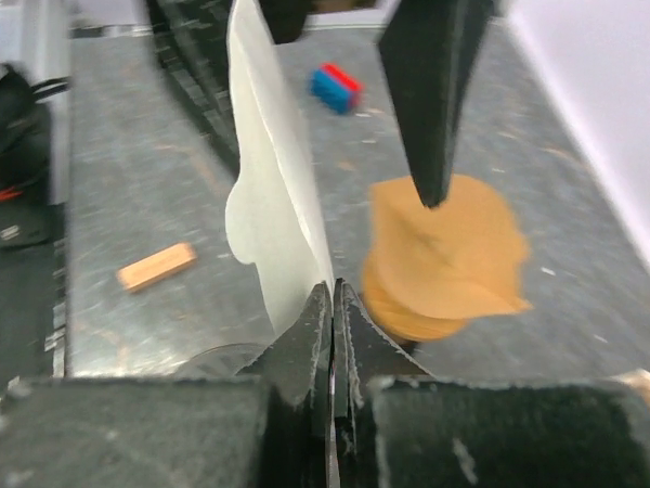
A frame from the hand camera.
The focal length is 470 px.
Who's farther from the camera here, the surface at (561, 151) or the surface at (17, 349)? Use a full sentence.
Comparing how far the surface at (561, 151) and the surface at (17, 349) are from the camera, the farther is the surface at (561, 151).
Who's farther from the camera here, the surface at (532, 130) or the surface at (231, 129)? Use a full sentence.
Comparing how far the surface at (532, 130) and the surface at (231, 129) are from the camera, the farther is the surface at (532, 130).
Who's farther from the camera here, the surface at (157, 330) or the surface at (416, 289)? Use a full sentence.
Comparing how far the surface at (157, 330) and the surface at (416, 289) are from the camera, the farther is the surface at (157, 330).
What's the depth to the surface at (521, 215)? I need it in centimetres. Use a full sentence.
The camera is separated from the surface at (521, 215) by 62.0 cm.
I want to know how far the surface at (157, 330) is from the surface at (17, 349). I need it in centimetres. Use a full sentence.
Measured in 3D, the distance from the surface at (157, 330) to the surface at (17, 349) is 12.8 cm.
Checking: how far is the surface at (521, 215) from the surface at (561, 151)? I need it in centimetres. Use a full sentence.
The real-world distance between the surface at (521, 215) and the surface at (561, 151) is approximately 15.0 cm.
Work out how far the surface at (532, 130) is from the surface at (416, 289). I need it in centimetres. Reply in plain English.
Straight-line distance, the surface at (532, 130) to the surface at (416, 289): 50.0 cm.
